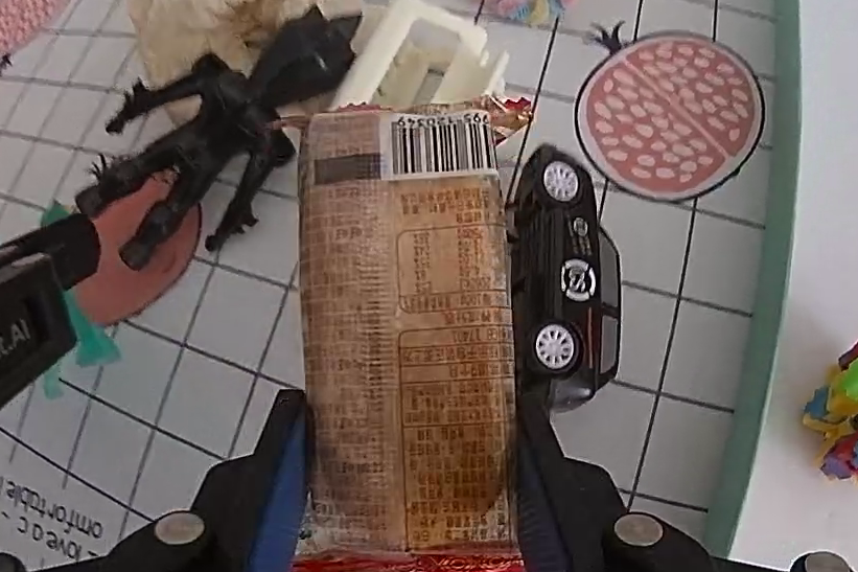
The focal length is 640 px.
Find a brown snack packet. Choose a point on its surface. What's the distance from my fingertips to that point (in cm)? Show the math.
Where the fingertips would meet: pixel (405, 417), depth ≈ 12.9 cm
Brown snack packet: pixel (409, 319), depth ≈ 11.0 cm
Ahead = object depth − fingertip depth = 11.0 − 12.9 = -1.9 cm
Right of the fingertips ≈ 0.0 cm
Down from the fingertips ≈ -2.3 cm
Distance = √(ahead² + right² + down²) = √((-1.9)² + 0.0² + (-2.3)²) = 3.0 cm
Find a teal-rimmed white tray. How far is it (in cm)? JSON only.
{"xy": [768, 170], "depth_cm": 18.4}
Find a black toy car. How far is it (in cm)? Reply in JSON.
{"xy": [565, 274], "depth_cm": 15.5}
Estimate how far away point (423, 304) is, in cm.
11.0
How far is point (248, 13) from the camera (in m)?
0.22
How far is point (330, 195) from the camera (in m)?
0.12
